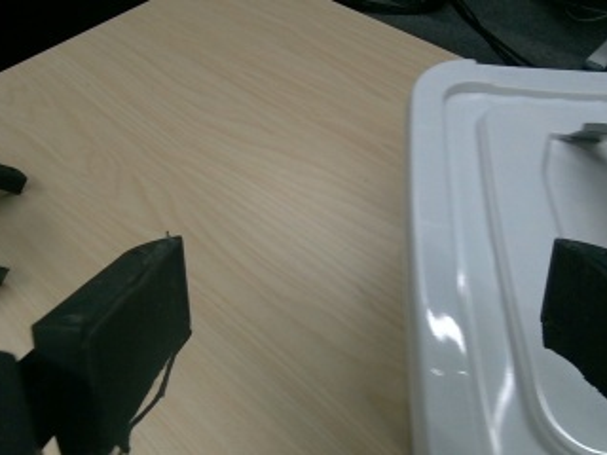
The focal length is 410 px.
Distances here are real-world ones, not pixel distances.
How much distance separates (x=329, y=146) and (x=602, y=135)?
0.23m

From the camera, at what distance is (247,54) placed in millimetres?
466

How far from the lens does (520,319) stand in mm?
150

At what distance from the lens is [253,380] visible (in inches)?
10.53

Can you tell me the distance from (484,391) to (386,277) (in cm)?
16.5

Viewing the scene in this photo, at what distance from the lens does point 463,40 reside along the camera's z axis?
1540 millimetres

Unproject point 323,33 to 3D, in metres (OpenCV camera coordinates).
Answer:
(0.024, -0.229, 0.483)

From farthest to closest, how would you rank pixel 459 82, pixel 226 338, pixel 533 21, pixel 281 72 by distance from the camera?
pixel 533 21, pixel 281 72, pixel 226 338, pixel 459 82

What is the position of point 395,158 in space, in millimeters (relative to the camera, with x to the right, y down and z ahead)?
(83, -62, 368)

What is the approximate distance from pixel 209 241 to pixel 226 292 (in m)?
0.05

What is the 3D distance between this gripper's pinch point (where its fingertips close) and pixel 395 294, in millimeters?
194

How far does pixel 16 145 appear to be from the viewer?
400 mm

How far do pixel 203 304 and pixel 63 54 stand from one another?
37.0cm

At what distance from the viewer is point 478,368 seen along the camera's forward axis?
14.1 centimetres

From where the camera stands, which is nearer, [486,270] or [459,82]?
[486,270]

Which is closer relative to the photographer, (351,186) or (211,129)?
(351,186)

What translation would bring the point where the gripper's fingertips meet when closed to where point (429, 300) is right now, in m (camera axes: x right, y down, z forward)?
(0.032, 0.021, 0.042)

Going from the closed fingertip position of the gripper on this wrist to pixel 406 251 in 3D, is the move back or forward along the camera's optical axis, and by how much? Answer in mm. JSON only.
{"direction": "forward", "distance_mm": 60}

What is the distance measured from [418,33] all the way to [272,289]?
158.5cm

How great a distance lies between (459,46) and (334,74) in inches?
52.21

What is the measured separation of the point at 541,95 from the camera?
214 millimetres

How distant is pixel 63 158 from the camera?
387 mm

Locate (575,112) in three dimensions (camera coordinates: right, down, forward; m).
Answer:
(0.145, -0.061, 0.210)

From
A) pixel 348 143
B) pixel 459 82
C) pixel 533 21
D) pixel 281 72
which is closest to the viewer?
pixel 459 82

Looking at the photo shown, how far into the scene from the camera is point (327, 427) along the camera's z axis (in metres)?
0.25

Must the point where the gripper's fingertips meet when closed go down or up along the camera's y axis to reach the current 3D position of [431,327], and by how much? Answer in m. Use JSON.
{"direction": "down", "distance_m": 0.030}

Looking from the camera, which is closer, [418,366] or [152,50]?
[418,366]
